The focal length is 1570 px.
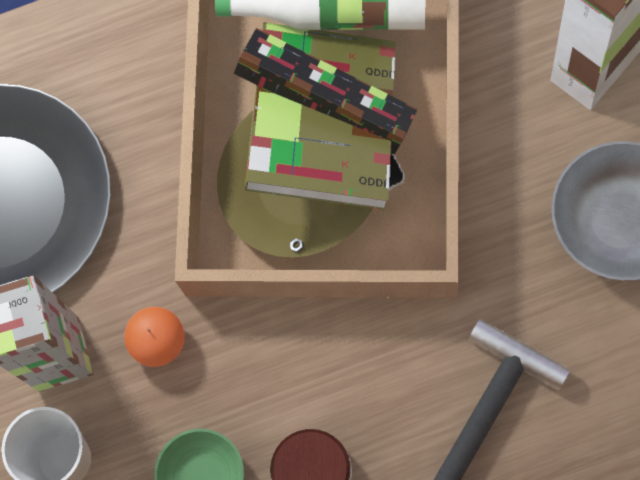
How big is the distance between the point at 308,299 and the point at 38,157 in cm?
35.3

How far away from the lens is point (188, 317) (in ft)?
5.689

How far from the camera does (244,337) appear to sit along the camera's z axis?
5.654 feet

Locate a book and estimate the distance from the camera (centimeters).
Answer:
(317,139), 167.0 centimeters

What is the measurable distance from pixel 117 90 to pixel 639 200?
0.604 m

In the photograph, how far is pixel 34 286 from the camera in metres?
1.549

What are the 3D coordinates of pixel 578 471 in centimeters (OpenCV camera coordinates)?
(27.3, 24.4, 165.9)

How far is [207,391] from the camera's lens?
171.1cm

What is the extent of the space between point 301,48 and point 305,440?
16.95 inches

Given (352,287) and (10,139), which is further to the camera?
(10,139)

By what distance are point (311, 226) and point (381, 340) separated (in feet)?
0.479

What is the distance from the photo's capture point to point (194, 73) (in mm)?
1727

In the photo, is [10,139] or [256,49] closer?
[256,49]

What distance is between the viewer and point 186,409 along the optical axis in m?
1.707

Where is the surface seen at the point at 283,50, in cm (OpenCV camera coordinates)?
(-3.9, -20.3, 168.3)

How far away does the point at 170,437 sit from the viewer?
170.1cm

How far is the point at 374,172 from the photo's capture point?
1657mm
